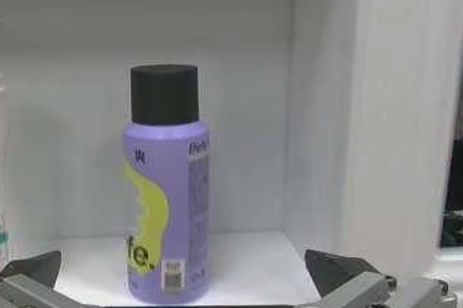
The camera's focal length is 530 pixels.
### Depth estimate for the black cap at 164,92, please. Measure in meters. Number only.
0.263

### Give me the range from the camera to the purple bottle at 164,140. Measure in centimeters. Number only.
26.2

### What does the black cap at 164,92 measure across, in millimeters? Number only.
33

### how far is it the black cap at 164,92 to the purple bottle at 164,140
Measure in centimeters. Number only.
2.4

